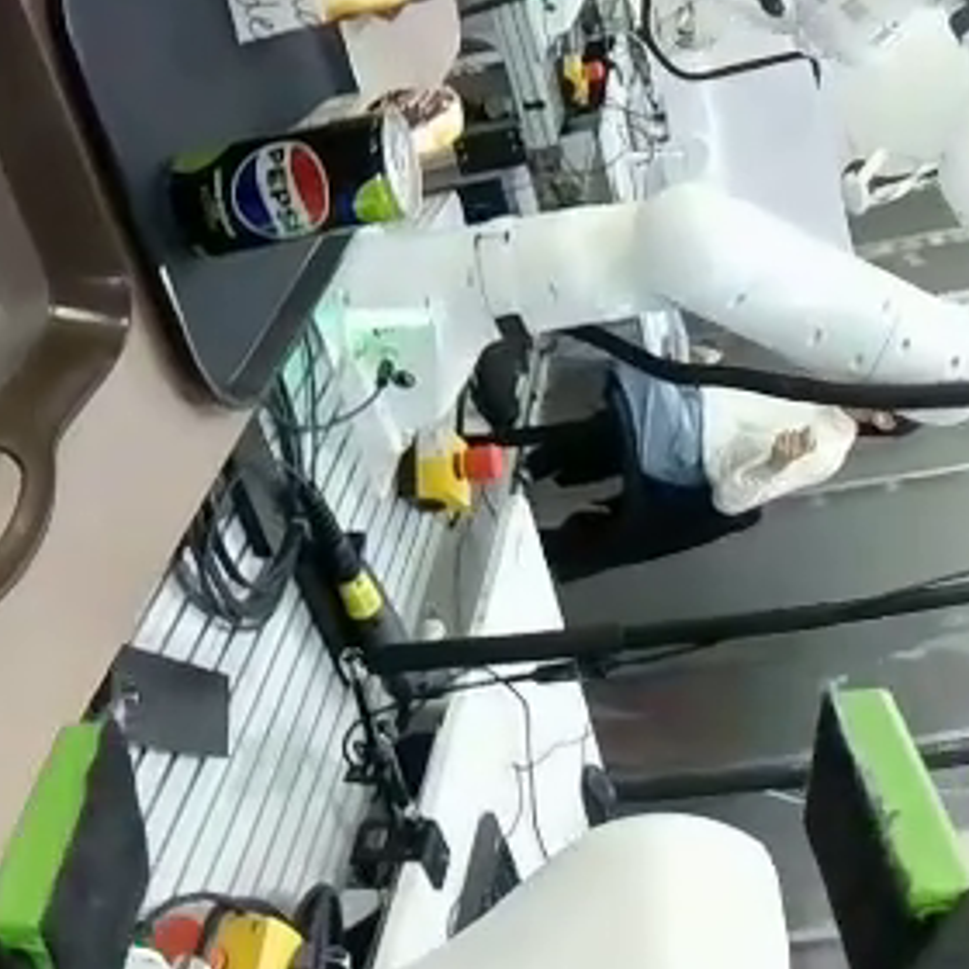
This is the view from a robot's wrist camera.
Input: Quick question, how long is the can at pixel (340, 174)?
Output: Roughly 117 millimetres.
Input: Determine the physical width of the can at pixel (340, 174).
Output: I'd estimate 48 millimetres.
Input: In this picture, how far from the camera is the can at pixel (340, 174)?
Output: That's 566 millimetres.
